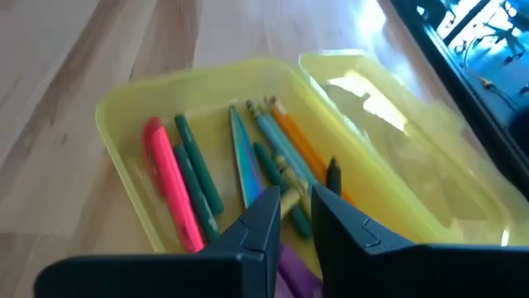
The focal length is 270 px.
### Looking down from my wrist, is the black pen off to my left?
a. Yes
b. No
b

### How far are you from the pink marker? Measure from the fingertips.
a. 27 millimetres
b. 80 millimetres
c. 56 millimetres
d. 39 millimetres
b

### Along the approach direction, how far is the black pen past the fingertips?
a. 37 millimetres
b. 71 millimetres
b

